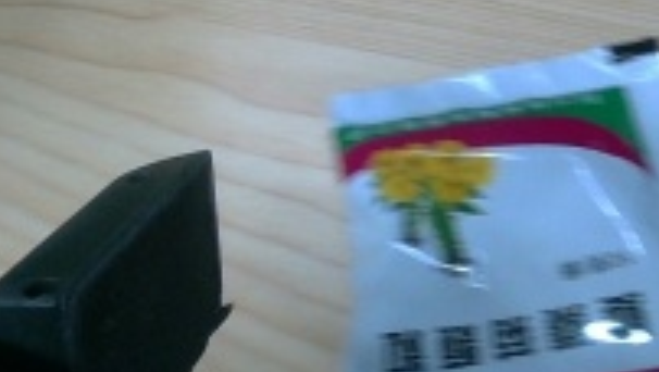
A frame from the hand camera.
Relative to the camera, the spot at pixel x=559, y=288 sits at a depth of 115mm.
Depth-wise, of the spot at pixel x=79, y=89 and the sachet at x=539, y=275, the nearer is the sachet at x=539, y=275.
The spot at pixel x=11, y=203 lies at roughly 171mm from the camera.
The spot at pixel x=363, y=230 sits 134mm from the camera.
In this image, the depth of the spot at pixel x=513, y=203 is roughly 125mm.
The distance between the lens and the spot at pixel x=549, y=305 is 114mm.
The camera sees the spot at pixel x=552, y=272 at a depth of 116mm.
